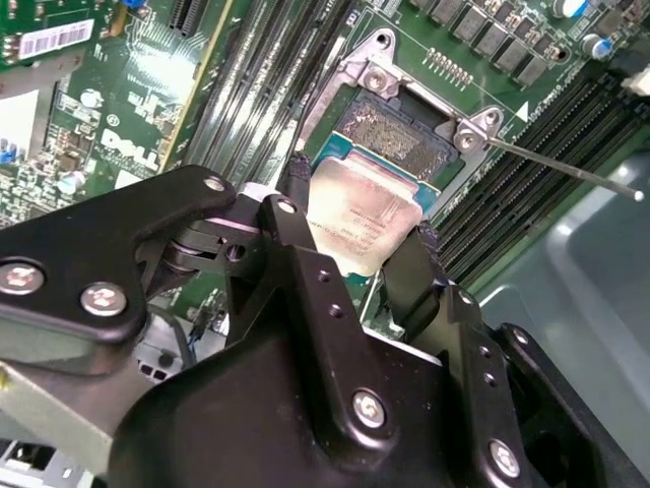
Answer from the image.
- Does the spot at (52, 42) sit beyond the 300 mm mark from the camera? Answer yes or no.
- no
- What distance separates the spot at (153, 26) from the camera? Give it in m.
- 0.154 m
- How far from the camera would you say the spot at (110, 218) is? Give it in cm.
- 7.6 cm
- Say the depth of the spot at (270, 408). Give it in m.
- 0.061 m
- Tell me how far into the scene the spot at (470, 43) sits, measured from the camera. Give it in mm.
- 151 mm
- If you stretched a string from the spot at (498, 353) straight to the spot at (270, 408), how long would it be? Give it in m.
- 0.060 m
